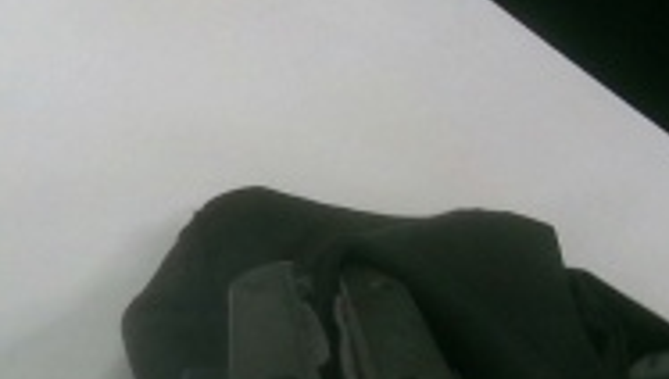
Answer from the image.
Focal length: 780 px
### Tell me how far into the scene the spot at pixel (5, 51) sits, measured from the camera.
31.1 centimeters

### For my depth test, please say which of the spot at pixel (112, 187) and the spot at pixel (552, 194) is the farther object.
the spot at pixel (552, 194)

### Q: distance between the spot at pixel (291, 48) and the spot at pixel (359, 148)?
7.9 centimeters

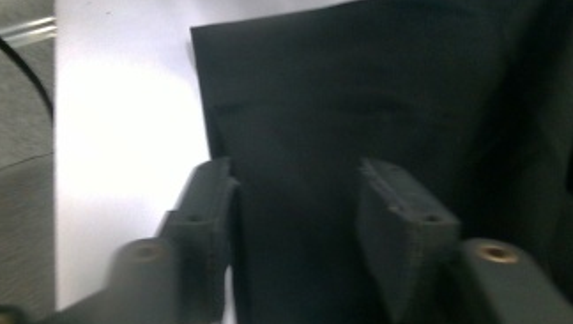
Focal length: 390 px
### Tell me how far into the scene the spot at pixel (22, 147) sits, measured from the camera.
99.3 centimeters

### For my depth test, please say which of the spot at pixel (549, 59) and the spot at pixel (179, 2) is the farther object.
the spot at pixel (179, 2)

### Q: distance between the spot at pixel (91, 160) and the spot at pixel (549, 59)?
16.6 centimeters

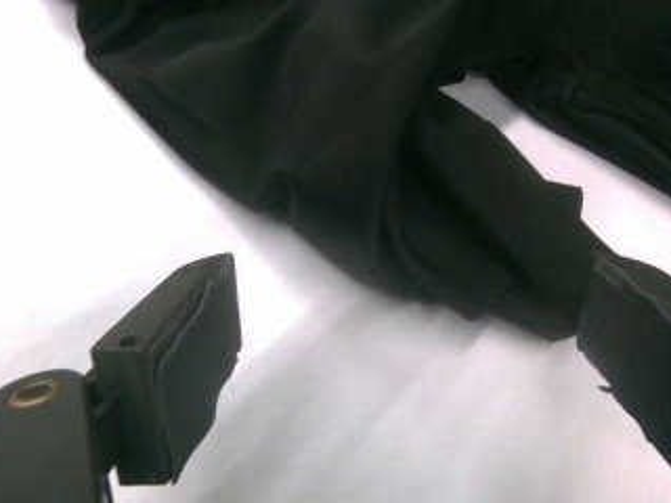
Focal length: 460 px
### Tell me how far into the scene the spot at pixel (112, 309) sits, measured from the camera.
13.6 centimeters

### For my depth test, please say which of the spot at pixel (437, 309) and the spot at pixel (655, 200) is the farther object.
the spot at pixel (655, 200)

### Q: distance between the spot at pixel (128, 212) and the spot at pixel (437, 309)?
10.6 centimeters

